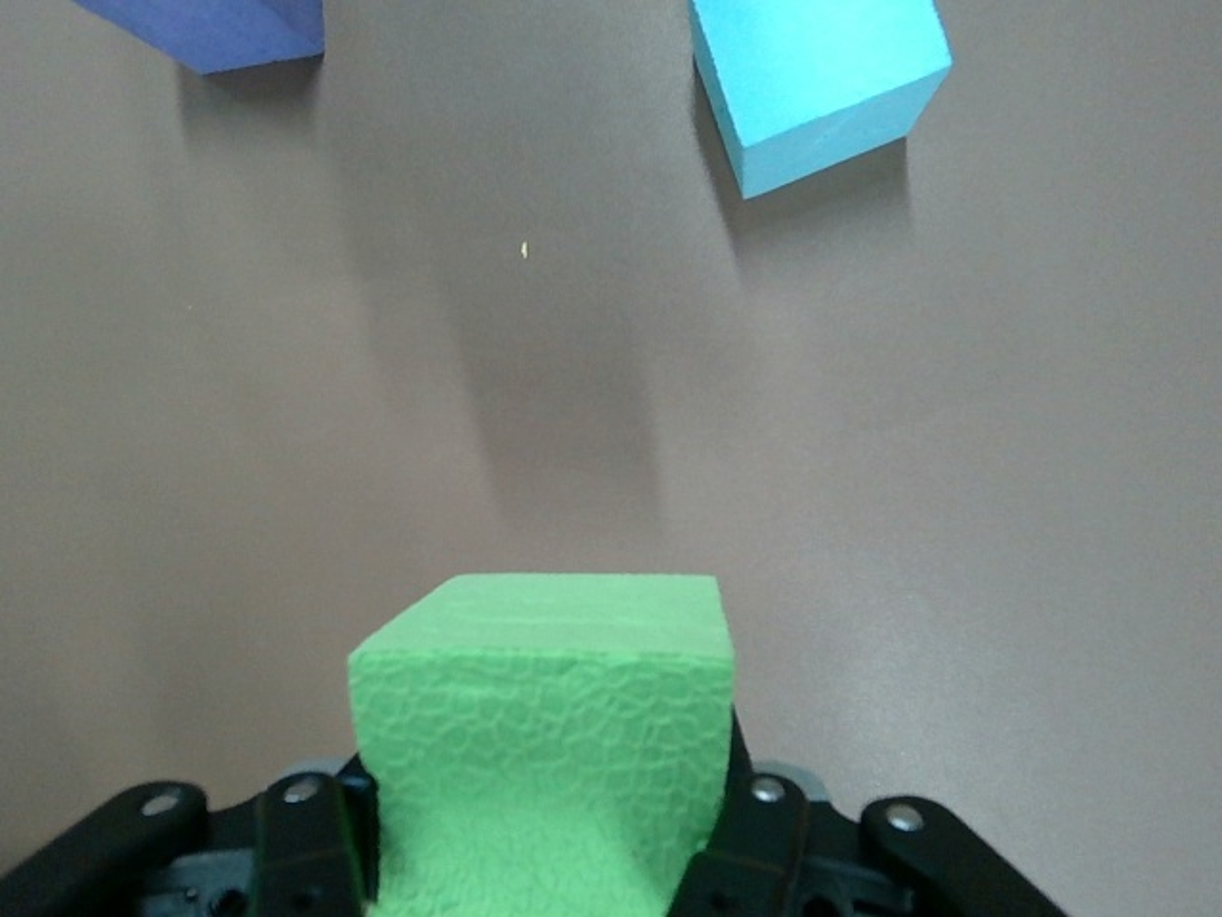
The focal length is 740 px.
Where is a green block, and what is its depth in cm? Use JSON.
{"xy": [541, 717], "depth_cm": 11.7}
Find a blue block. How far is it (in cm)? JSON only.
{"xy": [812, 81], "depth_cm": 20.9}
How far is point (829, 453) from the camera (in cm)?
27.6
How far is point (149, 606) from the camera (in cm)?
33.3
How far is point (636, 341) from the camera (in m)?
0.284
